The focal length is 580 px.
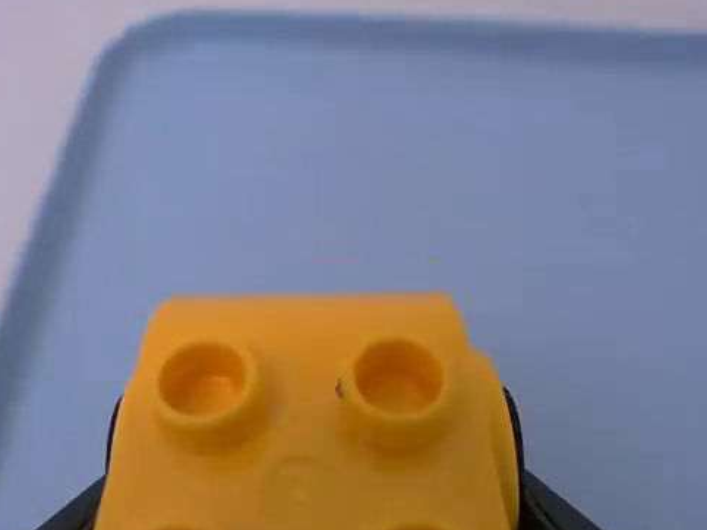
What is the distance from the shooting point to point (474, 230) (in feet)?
0.563

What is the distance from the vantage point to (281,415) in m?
0.069

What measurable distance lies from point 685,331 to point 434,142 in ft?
0.296

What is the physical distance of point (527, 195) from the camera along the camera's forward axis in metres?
0.179

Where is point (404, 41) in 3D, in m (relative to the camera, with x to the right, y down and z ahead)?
(0.018, -0.080, 0.212)

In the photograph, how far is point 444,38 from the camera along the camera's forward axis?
0.699ft

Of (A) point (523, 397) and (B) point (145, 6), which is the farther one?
(B) point (145, 6)

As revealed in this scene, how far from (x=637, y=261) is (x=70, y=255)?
163 millimetres

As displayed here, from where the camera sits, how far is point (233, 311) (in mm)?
80

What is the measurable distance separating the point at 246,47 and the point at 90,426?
0.460 ft

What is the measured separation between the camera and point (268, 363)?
73mm

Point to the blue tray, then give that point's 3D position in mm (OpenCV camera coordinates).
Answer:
(429, 155), at (24, -34, 186)

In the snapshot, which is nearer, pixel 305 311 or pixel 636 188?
pixel 305 311

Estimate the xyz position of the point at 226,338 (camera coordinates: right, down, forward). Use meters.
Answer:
(-0.016, 0.009, 0.070)

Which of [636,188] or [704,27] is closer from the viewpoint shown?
[636,188]

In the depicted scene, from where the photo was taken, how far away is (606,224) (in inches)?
6.86

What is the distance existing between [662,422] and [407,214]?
8.6cm

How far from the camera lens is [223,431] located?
0.065 meters
